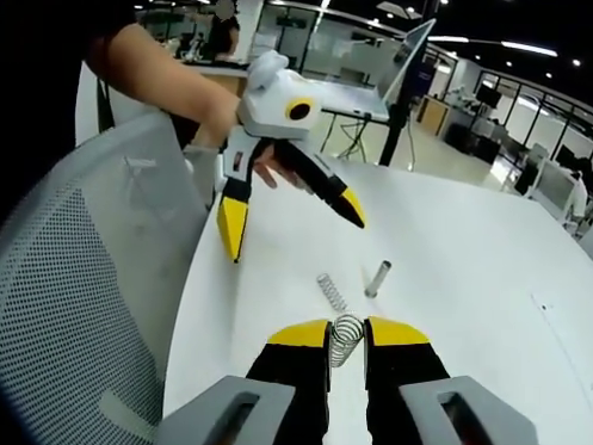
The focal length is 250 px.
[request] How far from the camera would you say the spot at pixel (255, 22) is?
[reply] 4101 mm
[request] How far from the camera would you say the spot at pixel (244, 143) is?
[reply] 231 mm
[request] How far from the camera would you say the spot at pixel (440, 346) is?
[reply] 241 mm
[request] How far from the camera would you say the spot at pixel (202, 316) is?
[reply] 246 mm
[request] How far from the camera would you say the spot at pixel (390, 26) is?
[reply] 4033 mm
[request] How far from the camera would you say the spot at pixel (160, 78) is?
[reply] 242 mm
